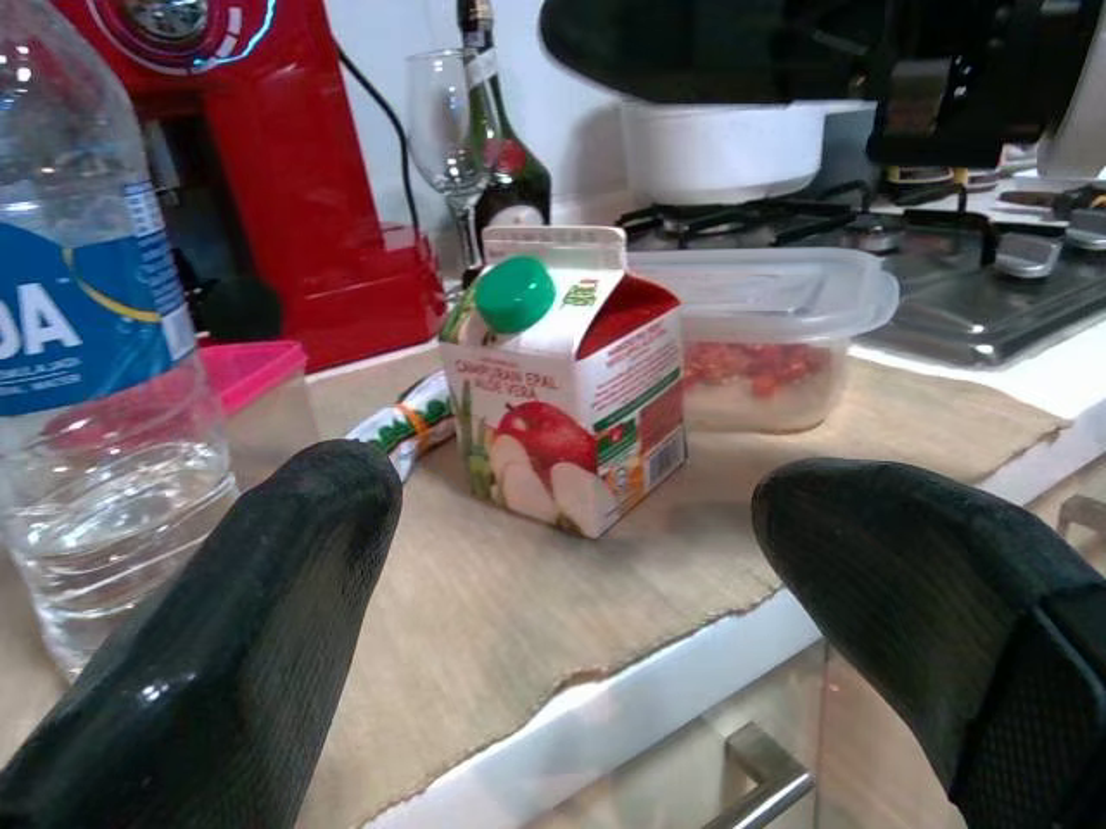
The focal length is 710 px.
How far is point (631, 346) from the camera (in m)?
0.24
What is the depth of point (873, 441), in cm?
29.5
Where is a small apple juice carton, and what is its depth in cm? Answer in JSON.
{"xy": [562, 354], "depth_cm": 22.4}
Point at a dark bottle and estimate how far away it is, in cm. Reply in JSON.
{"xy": [515, 197], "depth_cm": 60.7}
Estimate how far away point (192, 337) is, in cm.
19.1
